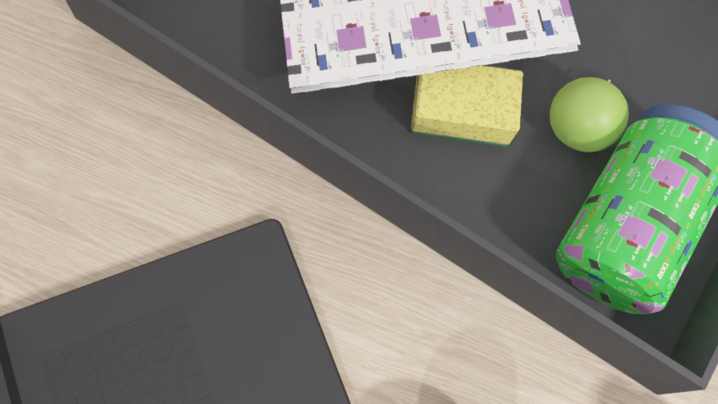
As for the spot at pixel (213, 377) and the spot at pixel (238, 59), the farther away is the spot at pixel (238, 59).
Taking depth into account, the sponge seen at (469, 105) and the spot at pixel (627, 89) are 16.9 centimeters apart.
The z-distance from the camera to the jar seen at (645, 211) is 53.7 centimeters.
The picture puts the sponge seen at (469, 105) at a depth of 60.8 centimeters.
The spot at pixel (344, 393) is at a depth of 56.2 centimeters.
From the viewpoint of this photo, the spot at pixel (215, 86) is 58.7 centimeters away.
